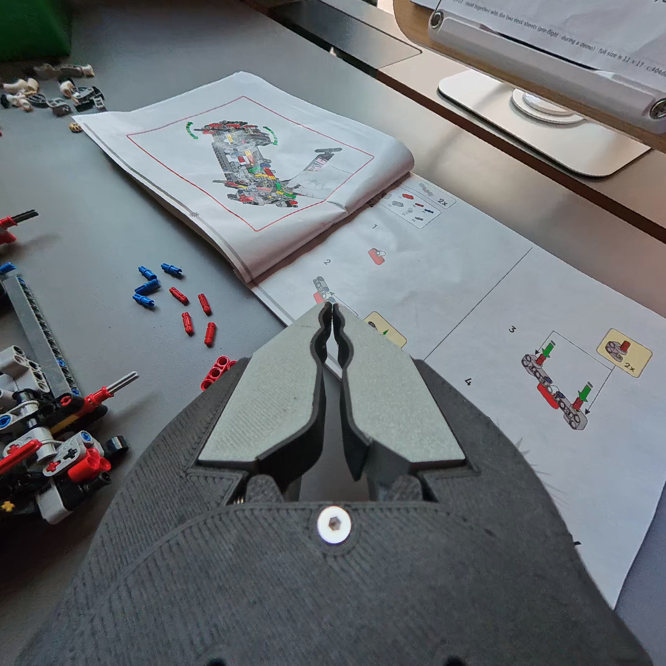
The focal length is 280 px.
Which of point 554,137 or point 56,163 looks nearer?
point 56,163

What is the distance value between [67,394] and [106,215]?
16.6cm

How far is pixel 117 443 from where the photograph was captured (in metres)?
0.14

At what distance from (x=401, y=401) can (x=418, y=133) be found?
32.8 cm

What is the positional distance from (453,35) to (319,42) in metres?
0.27

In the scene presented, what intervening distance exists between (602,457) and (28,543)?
29.5cm

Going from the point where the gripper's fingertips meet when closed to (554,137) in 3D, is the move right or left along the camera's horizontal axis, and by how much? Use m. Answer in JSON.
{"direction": "right", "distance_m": 0.233}

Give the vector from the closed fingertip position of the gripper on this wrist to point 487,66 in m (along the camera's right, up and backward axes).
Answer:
(0.132, 0.213, -0.085)

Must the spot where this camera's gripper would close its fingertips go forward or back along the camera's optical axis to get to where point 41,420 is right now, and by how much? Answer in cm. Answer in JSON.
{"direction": "back", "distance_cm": 2.5}

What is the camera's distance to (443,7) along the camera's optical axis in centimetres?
24.4

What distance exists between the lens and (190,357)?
17.5cm

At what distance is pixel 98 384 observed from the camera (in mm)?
164

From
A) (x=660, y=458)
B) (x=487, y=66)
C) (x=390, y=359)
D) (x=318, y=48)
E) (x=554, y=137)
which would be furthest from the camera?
(x=318, y=48)

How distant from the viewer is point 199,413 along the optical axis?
0.248 feet

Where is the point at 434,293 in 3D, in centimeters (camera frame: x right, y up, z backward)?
(7.3, 2.8, -20.2)

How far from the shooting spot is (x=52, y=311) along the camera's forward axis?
0.18m

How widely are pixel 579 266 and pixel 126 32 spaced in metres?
0.62

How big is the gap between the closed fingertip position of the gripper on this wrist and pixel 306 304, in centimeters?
4.4

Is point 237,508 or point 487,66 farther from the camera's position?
point 487,66

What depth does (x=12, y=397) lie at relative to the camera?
13.3cm

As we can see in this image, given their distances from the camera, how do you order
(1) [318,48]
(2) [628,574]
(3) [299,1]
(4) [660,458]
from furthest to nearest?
(3) [299,1] → (1) [318,48] → (4) [660,458] → (2) [628,574]

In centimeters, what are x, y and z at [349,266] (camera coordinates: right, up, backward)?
(1.2, 5.0, -20.9)

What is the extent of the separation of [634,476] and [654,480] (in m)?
0.01

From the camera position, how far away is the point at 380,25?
430mm

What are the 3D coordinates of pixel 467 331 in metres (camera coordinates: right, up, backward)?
(0.091, 0.001, -0.190)

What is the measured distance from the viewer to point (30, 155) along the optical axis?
25.8 centimetres

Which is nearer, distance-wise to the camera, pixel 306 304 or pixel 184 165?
pixel 306 304
